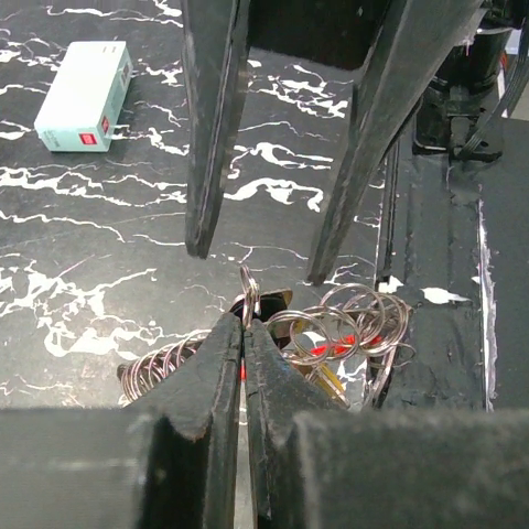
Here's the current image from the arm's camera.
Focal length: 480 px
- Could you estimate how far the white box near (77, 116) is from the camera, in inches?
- 15.7in
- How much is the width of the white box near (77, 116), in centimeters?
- 6.2cm
